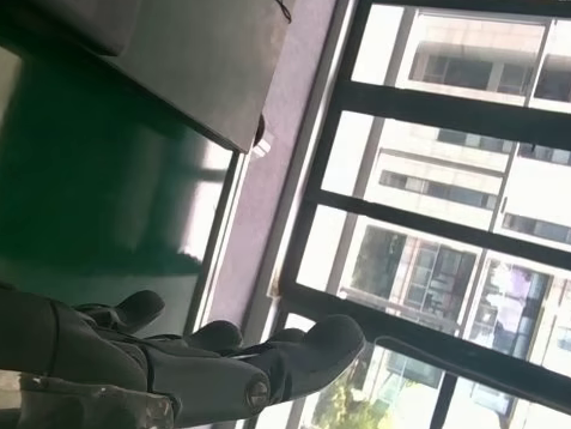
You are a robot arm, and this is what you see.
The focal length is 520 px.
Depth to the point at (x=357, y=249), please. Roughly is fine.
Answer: 254cm
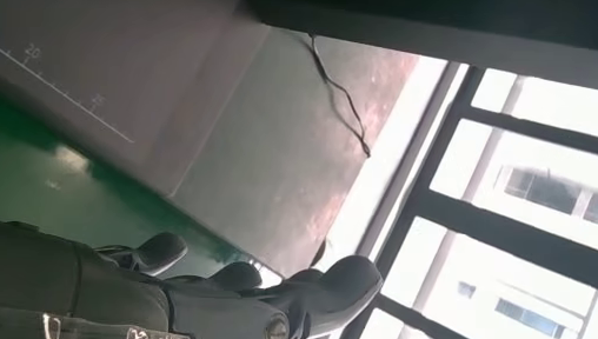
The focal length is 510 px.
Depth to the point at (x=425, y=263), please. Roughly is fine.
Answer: 250cm
